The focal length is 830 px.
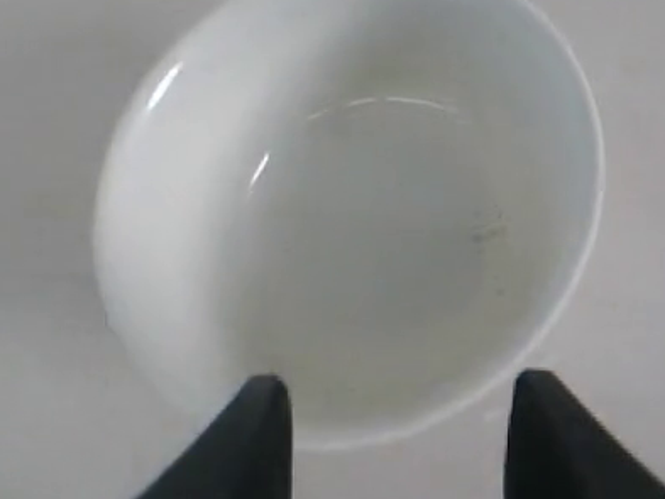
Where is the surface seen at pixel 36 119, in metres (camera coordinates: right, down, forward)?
(-0.106, -0.047, 0.311)

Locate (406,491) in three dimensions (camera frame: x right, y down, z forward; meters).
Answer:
(0.020, 0.064, 0.224)

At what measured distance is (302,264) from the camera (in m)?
0.257

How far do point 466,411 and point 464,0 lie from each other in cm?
11.0

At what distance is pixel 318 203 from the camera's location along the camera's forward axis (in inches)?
10.33

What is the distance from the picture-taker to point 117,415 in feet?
0.850

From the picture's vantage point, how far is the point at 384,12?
0.756 ft

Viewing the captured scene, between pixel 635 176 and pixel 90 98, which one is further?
pixel 90 98

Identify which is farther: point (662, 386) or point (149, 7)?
point (149, 7)

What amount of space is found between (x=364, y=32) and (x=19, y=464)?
0.165 metres

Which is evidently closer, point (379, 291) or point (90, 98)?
point (379, 291)

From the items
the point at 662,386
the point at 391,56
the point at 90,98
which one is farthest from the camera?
the point at 90,98

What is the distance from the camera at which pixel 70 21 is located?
32.4cm

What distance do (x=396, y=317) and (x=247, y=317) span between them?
0.153 feet

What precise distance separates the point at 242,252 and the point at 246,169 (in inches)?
1.07

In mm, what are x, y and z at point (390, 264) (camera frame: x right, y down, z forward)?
(17, 5, 248)

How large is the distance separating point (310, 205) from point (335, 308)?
3.6 centimetres

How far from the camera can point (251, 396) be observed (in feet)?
0.357

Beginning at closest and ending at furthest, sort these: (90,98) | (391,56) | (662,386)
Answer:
1. (662,386)
2. (391,56)
3. (90,98)

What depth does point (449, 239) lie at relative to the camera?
245 mm

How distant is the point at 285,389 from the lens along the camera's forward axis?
11.2 cm

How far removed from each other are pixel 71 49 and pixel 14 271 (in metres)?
0.087

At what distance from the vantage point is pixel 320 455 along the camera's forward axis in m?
0.235
